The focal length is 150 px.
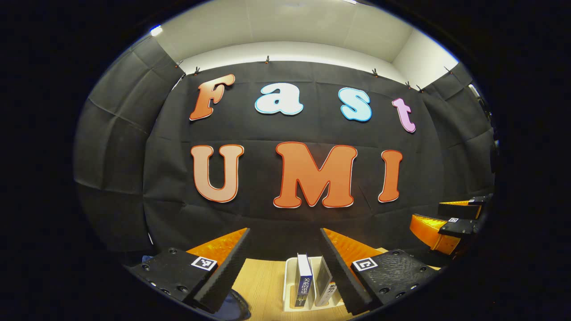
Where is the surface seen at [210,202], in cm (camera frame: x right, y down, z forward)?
(-37.9, 22.6, 62.7)

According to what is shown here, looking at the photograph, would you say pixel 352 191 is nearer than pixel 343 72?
Yes

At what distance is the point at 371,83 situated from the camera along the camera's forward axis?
2.335 feet

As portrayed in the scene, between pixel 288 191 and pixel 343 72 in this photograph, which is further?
pixel 343 72

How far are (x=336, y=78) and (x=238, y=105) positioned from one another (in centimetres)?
61.4

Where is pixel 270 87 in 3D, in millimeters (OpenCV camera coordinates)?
(-81, -472, 681)

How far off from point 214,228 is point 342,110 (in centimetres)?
96.8

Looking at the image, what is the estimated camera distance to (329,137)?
2.059 ft

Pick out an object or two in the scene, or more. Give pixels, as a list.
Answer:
- black cloth wall (134, 155)
- small hot light strip (155, 30)
- pale ceiling (289, 22)

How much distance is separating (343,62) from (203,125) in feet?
3.699

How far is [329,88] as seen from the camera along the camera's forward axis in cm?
67.8

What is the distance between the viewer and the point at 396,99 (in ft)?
2.265

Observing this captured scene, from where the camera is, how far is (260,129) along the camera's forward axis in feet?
2.089

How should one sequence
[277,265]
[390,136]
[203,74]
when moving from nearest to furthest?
[277,265]
[390,136]
[203,74]

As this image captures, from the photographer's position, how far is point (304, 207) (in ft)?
1.948

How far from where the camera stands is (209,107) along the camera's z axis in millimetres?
666

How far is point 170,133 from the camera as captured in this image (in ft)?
1.987

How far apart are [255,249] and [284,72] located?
1142 mm
